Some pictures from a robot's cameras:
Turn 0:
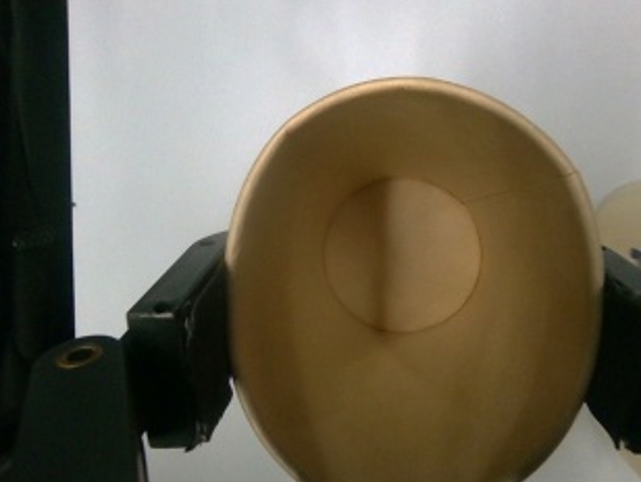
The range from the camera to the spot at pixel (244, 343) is 0.08 m.
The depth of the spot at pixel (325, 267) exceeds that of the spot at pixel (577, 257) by 0.08 m.
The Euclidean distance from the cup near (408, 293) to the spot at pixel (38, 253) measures 0.21 m.
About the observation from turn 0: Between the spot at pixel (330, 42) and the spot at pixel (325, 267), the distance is 0.14 m.
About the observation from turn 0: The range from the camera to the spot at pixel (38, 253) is 0.25 m.
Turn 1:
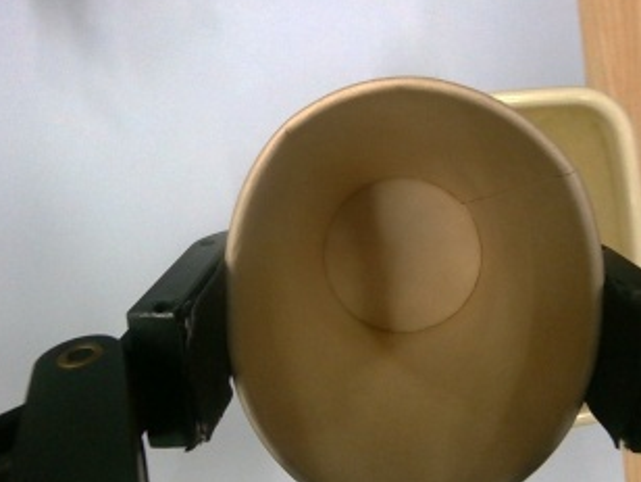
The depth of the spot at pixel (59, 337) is 0.36 m.
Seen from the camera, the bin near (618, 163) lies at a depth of 0.20 m.
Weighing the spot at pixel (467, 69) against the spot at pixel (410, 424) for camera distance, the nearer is the spot at pixel (410, 424).
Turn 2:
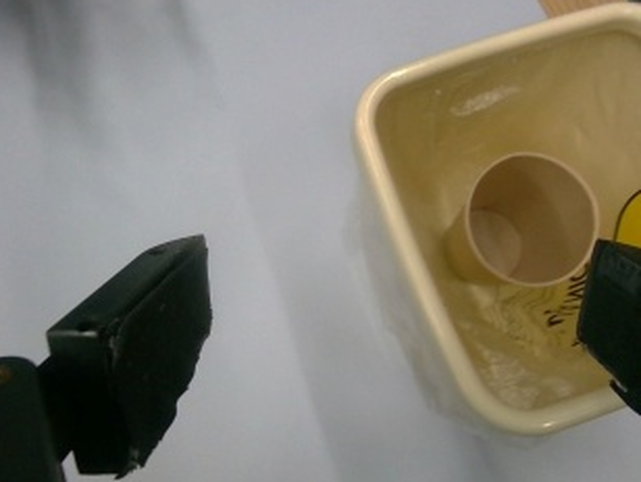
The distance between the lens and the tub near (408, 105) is 0.21 m.
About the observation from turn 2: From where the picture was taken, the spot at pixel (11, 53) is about 0.37 m away.
